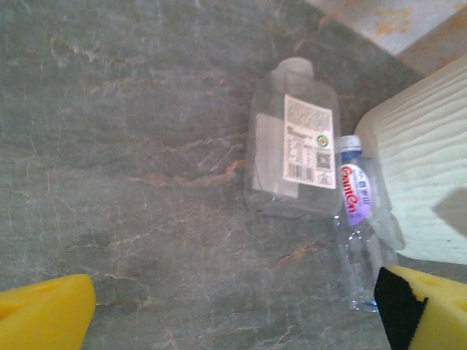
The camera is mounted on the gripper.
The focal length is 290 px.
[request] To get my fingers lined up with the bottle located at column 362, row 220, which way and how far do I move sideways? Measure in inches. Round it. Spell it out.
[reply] Right five inches
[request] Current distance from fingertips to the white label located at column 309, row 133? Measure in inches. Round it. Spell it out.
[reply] Eight inches
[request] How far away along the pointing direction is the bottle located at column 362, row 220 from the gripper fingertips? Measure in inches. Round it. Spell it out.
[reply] Seven inches
